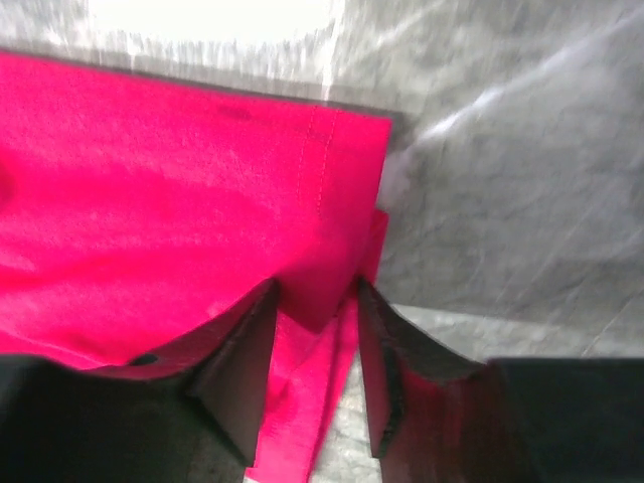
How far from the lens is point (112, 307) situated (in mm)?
172

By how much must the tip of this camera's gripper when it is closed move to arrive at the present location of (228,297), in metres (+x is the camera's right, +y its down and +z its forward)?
(-0.035, 0.005, 0.009)

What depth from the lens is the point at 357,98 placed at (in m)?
0.118

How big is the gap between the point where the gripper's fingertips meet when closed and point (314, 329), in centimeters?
1.8

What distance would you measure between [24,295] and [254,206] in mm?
124

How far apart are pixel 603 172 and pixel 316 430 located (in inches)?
6.21

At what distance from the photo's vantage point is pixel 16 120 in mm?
140

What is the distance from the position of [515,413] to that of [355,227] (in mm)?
103

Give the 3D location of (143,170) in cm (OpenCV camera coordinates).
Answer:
(-6.6, -2.5, 14.0)

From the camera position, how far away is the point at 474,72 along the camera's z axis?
10.9cm

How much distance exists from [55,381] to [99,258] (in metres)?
0.145

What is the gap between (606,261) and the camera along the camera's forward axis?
0.128 m

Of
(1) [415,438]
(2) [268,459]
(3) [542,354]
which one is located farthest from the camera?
(2) [268,459]

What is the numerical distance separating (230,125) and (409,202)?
0.063 m

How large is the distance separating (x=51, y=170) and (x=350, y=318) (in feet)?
0.416

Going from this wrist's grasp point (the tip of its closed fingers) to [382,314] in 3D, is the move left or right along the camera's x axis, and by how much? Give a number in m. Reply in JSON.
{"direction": "right", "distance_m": 0.019}

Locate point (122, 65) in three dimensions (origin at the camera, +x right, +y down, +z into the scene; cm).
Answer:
(-6.7, -5.6, 12.7)

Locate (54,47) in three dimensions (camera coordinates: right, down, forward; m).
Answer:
(-0.090, -0.063, 0.128)

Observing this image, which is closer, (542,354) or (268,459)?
(542,354)

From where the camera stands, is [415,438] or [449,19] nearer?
[415,438]

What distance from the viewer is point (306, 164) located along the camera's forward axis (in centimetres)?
12.7

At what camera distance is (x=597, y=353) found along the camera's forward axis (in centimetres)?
14.5

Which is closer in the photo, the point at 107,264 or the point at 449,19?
the point at 449,19

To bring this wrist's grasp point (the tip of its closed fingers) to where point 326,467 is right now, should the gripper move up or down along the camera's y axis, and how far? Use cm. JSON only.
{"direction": "down", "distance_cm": 10.4}

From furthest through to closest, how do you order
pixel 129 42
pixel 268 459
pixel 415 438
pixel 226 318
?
pixel 268 459, pixel 129 42, pixel 226 318, pixel 415 438

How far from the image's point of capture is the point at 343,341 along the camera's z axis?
162 millimetres

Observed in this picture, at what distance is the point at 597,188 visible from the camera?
4.62 inches
